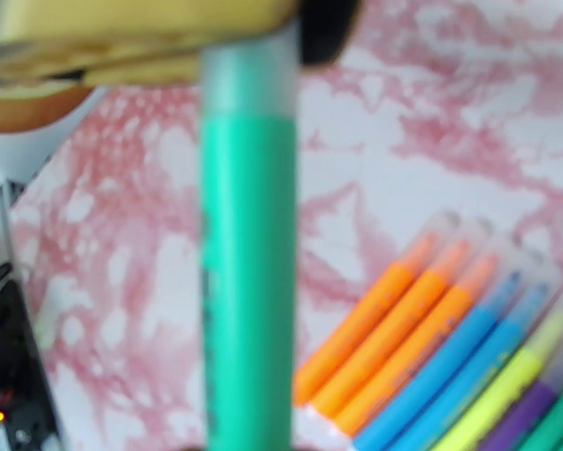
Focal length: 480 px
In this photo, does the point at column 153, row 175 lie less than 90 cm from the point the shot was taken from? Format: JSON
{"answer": true}
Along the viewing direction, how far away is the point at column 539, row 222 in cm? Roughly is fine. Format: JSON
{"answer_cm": 23}
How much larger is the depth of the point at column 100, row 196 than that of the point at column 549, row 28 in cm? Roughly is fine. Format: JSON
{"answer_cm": 17}
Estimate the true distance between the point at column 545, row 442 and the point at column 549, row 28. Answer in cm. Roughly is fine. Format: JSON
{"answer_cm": 26}
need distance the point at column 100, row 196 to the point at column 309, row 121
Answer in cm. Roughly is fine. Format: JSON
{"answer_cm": 22}
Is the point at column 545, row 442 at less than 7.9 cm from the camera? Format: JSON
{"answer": false}
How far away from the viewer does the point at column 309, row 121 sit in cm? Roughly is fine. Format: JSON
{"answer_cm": 34}
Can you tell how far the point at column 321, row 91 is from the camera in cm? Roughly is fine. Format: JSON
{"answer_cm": 35}
